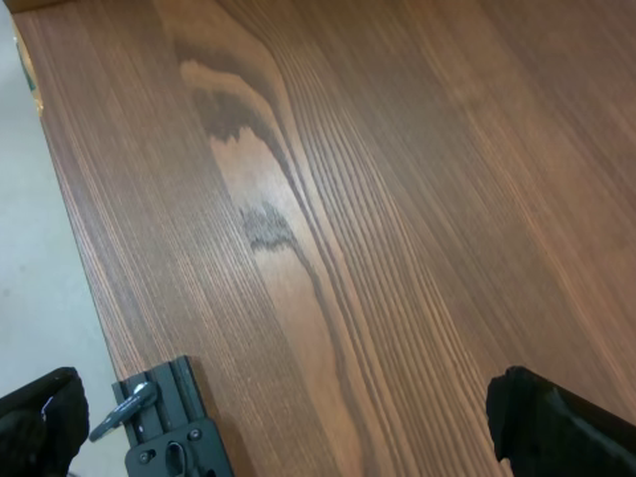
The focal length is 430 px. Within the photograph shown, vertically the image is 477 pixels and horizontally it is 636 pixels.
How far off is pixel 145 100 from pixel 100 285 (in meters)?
0.194

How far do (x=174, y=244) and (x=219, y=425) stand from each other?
0.162 m

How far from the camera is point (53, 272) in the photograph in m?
0.387

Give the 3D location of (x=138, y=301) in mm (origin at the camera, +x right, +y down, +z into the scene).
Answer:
(-157, 55, 368)

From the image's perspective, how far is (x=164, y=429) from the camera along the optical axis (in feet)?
1.076

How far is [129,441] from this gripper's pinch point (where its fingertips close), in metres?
0.295

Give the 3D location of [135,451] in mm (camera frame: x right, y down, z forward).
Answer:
(-135, 158, 310)

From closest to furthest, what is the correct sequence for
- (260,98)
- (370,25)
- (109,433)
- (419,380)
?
1. (109,433)
2. (419,380)
3. (260,98)
4. (370,25)

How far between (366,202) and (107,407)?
30.1cm

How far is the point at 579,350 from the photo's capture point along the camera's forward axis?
41.8cm

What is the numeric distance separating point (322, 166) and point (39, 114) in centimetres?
28.7

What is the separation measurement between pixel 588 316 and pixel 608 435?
16.87 inches

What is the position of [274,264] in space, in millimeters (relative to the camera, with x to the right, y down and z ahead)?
(-40, 24, 398)

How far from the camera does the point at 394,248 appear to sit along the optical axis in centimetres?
42.1

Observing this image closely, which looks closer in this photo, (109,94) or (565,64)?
(109,94)

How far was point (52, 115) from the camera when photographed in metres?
0.409

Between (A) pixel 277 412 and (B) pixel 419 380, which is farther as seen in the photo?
(B) pixel 419 380

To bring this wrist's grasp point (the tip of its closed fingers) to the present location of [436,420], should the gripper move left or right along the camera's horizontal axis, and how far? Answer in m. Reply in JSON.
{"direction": "right", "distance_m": 0.108}

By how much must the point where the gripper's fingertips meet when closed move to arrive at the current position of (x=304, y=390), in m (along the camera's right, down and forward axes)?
(-0.006, 0.096, 0.272)

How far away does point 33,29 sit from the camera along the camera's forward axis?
0.437 m

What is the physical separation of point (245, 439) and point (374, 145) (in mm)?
306

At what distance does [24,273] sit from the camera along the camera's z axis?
383mm

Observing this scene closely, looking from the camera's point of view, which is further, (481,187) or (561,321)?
(481,187)

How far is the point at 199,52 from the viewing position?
458 millimetres

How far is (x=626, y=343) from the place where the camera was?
0.427 metres

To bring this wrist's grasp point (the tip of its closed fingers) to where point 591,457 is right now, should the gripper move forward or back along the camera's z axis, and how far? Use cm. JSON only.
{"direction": "back", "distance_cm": 2.7}

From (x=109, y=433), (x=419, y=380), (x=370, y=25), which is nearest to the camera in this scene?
(x=109, y=433)
